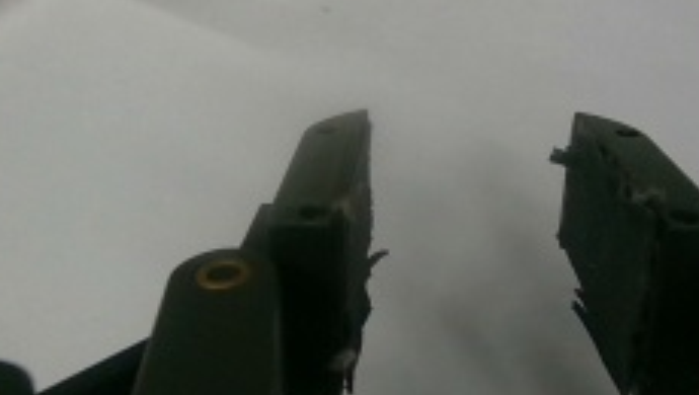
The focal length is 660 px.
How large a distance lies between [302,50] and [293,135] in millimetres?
28

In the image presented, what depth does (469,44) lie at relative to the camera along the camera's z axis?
0.574 feet

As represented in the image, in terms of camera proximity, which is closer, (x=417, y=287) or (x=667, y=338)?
(x=667, y=338)

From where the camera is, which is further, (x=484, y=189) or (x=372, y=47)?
(x=372, y=47)

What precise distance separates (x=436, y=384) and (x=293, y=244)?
0.234 feet

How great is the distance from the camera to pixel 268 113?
172 millimetres

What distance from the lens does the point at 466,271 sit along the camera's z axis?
0.477 ft

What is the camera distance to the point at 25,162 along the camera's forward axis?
17.5 centimetres

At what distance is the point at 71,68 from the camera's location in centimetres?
18.9

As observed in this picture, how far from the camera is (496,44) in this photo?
174 mm

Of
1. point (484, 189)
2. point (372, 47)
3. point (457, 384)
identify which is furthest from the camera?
point (372, 47)

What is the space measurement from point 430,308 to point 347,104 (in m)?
0.058

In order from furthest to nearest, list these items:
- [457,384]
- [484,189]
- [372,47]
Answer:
[372,47]
[484,189]
[457,384]

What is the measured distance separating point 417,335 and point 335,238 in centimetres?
7.1

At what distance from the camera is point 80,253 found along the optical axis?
16.1cm

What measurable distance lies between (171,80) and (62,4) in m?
0.050

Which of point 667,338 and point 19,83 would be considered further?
point 19,83

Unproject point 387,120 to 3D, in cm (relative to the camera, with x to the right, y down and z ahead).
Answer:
(1.0, -2.0, 16.7)

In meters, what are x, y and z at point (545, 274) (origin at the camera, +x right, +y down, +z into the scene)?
(0.043, 0.017, 0.143)

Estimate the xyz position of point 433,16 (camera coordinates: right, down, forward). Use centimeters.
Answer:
(2.4, -5.1, 18.1)

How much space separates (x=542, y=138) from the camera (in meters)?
0.159

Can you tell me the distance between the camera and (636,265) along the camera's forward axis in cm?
7.5

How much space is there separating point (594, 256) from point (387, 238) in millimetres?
68
